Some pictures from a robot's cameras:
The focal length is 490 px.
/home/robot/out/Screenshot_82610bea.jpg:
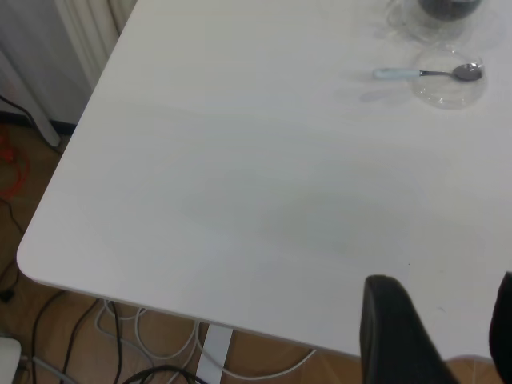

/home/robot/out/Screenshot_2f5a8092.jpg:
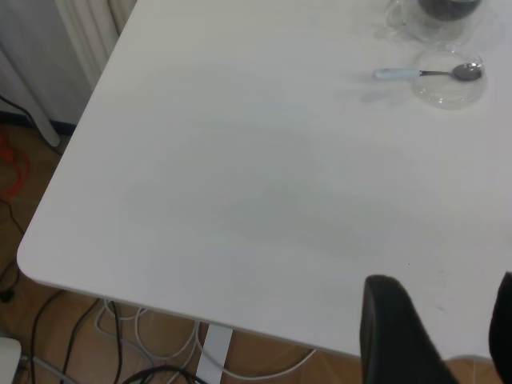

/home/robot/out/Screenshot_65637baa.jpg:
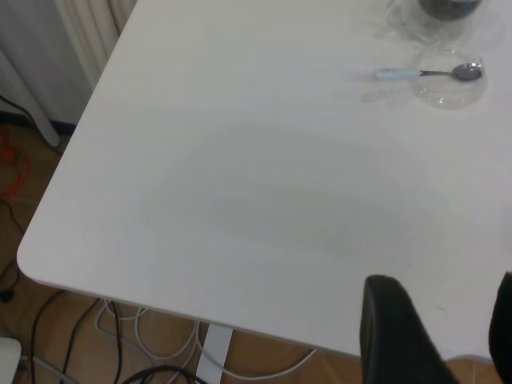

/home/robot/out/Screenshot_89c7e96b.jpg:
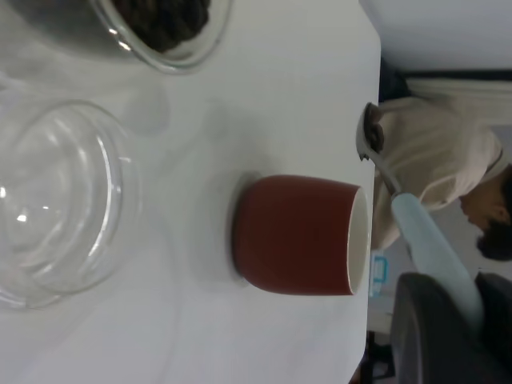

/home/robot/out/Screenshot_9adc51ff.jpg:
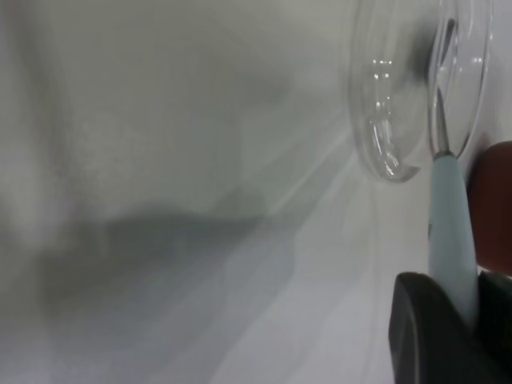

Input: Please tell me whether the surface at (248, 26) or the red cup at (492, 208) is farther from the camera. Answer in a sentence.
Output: Between the surface at (248, 26) and the red cup at (492, 208), the more distant from the lens is the red cup at (492, 208).
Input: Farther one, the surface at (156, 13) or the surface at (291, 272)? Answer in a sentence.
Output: Between the surface at (156, 13) and the surface at (291, 272), the greater distance from the camera belongs to the surface at (291, 272).
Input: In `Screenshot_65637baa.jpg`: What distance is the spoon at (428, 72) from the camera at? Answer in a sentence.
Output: The spoon at (428, 72) lies at roughly 58.0 cm from the camera.
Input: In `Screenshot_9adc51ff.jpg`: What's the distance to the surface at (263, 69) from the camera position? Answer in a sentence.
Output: Seen from the camera, the surface at (263, 69) lies at a depth of 12.3 cm.
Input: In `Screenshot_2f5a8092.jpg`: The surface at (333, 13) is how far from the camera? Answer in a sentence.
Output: The camera is separated from the surface at (333, 13) by 62.5 cm.
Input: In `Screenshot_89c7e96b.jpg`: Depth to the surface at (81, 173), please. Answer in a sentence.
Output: The distance between the lens and the surface at (81, 173) is 22.0 cm.
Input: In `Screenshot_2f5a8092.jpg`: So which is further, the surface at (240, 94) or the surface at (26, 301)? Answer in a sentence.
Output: Between the surface at (240, 94) and the surface at (26, 301), the greater distance from the camera belongs to the surface at (26, 301).
